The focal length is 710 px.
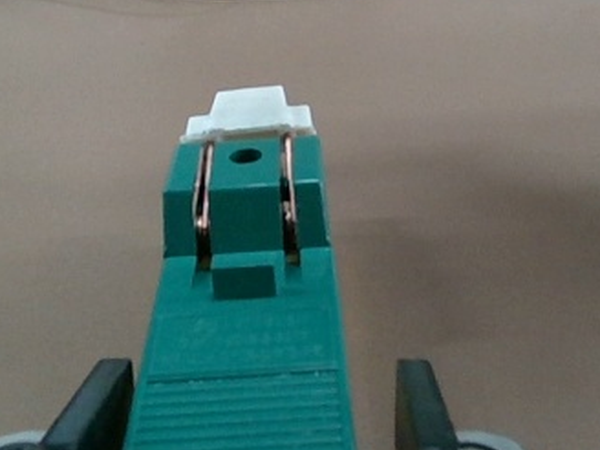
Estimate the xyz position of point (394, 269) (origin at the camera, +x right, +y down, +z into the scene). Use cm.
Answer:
(3.0, 1.4, 22.6)

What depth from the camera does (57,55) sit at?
41.8 cm

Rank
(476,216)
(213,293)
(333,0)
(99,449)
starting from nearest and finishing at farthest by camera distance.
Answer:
(99,449)
(213,293)
(476,216)
(333,0)

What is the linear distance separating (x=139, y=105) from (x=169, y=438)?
239 millimetres

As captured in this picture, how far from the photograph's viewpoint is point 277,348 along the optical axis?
0.502ft

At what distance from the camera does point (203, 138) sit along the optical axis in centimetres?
20.5

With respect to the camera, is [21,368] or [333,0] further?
[333,0]

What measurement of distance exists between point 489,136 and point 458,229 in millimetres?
74

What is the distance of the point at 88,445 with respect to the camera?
13.3 cm

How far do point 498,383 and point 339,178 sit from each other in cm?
11.5

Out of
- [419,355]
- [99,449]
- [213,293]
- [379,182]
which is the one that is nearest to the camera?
[99,449]

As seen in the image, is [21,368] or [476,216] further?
[476,216]

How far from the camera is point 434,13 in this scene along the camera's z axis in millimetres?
447

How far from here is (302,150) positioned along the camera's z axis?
0.191 meters

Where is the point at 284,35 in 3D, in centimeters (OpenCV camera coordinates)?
(-0.9, -11.6, 42.6)

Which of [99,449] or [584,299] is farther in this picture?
[584,299]

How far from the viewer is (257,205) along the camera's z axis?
0.582 feet

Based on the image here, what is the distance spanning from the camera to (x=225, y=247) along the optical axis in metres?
0.179

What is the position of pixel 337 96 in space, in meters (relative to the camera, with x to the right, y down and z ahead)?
(0.019, -0.064, 0.345)

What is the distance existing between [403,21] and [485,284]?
266mm

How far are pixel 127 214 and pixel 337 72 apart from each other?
0.157m

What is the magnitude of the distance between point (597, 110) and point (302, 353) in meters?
0.226

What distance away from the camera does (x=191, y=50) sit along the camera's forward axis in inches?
16.22
